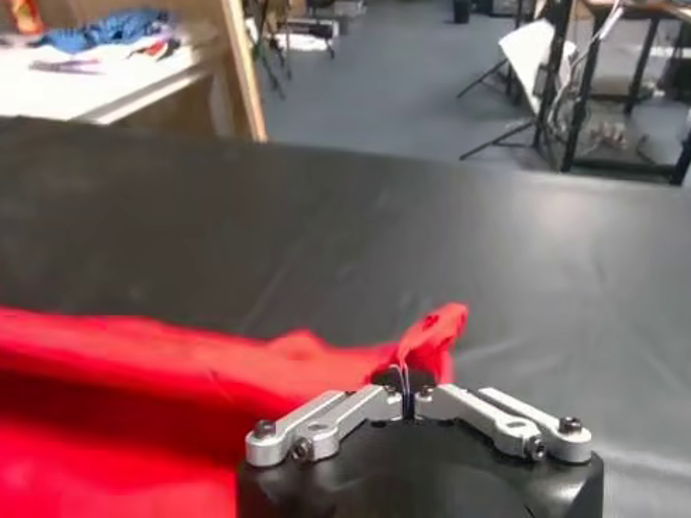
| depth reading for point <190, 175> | 0.57 meters |
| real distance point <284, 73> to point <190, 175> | 3.54 meters |
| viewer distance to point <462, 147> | 2.54 meters |
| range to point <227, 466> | 0.27 meters |
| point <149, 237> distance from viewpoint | 0.47 meters |
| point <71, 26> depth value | 1.45 meters |
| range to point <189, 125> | 1.30 meters |
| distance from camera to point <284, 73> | 3.80 meters |
